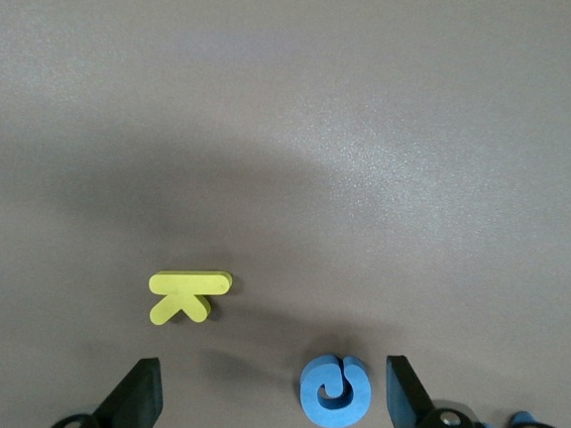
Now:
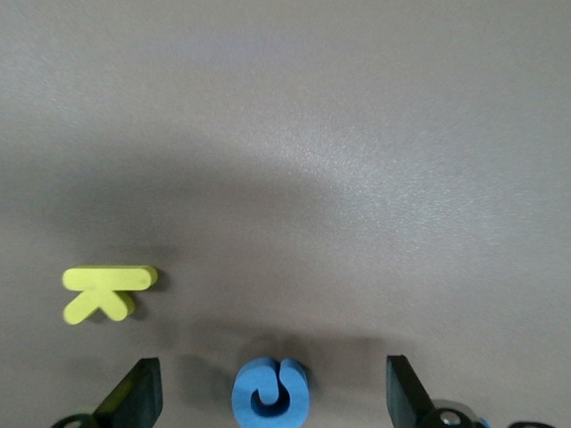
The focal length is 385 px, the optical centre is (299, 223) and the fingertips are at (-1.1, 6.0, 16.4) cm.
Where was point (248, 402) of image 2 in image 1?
[315, 396]
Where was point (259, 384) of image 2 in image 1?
[325, 380]
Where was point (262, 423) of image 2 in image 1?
[328, 414]
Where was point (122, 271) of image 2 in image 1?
[202, 277]
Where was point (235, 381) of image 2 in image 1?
[302, 377]
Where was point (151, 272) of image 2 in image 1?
[228, 278]
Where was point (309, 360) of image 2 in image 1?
[368, 358]
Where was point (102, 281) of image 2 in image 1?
[184, 286]
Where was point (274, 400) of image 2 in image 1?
[339, 394]
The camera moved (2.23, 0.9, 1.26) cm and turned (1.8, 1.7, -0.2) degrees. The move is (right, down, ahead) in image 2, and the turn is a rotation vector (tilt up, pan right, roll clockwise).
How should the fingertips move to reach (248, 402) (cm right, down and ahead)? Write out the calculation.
Same point in image 1: (315, 396)
Lens distortion: small
With the camera's turn undone = (315, 396) rotated by (-1.8, -1.7, 0.2) degrees = (303, 411)
Disparity in x = 303 - 248 = 55 px
Pixels from centre = 303 - 299 = 4 px
Depth = (focal length × move right - pixels from centre × move ahead) / disparity = (385 × 2.23 - 4 × 1.26) / 55 = (858.55 - 5.04) / 55 = 853.51 / 55 = 15.5 cm
Right of the camera = (x - centre x) × depth / focal length = (248 - 299) × 15.5 / 385 = -2.1 cm
Down from the camera = (y - centre y) × depth / focal length = (402 - 223) × 15.5 / 385 = 7.2 cm
Offset = (right, down, depth) - fingertips = (-2.1, 7.2, 15.5) - (-1.1, 6.0, 16.4) = (-1.0, 1.2, -0.9) cm
Would closing now pinch that exact spot? maybe
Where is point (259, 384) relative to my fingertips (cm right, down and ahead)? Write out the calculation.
Same point in image 1: (325, 380)
Lens distortion: small
With the camera's turn undone = (325, 380) rotated by (-1.8, -1.7, 0.2) degrees = (313, 394)
Disparity in x = 313 - 259 = 54 px
Pixels from centre = 313 - 299 = 14 px
Depth = (focal length × move right - pixels from centre × move ahead) / disparity = (385 × 2.23 - 14 × 1.26) / 54 = (858.55 - 17.64) / 54 = 840.91 / 54 = 15.6 cm
Right of the camera = (x - centre x) × depth / focal length = (259 - 299) × 15.6 / 385 = -1.6 cm
Down from the camera = (y - centre y) × depth / focal length = (384 - 223) × 15.6 / 385 = 6.5 cm
Offset = (right, down, depth) - fingertips = (-1.6, 6.5, 15.6) - (-1.1, 6.0, 16.4) = (-0.5, 0.5, -0.8) cm
Would closing now pinch that exact spot? yes
